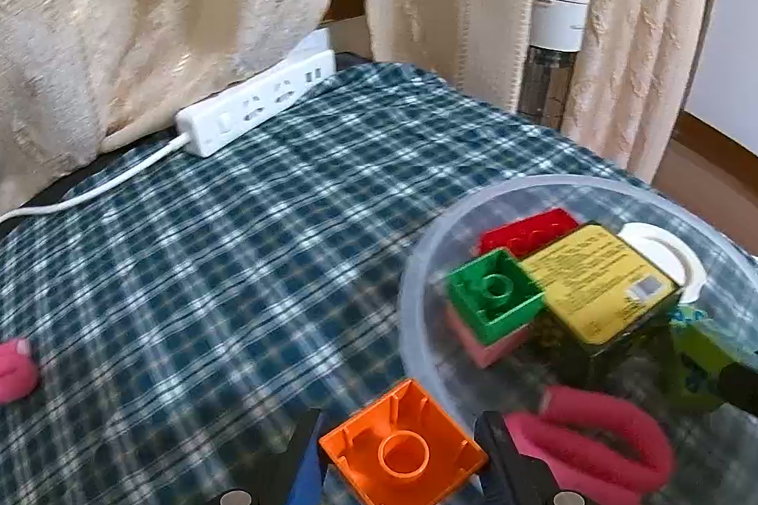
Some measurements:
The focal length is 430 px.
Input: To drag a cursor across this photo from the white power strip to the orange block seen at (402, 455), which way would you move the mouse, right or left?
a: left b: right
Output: b
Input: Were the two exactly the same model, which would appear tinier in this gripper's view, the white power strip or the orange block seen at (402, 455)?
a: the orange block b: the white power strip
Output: b
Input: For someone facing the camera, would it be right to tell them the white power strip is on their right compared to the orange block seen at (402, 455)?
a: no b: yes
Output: b
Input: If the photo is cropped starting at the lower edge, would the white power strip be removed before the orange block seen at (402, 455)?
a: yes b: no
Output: b
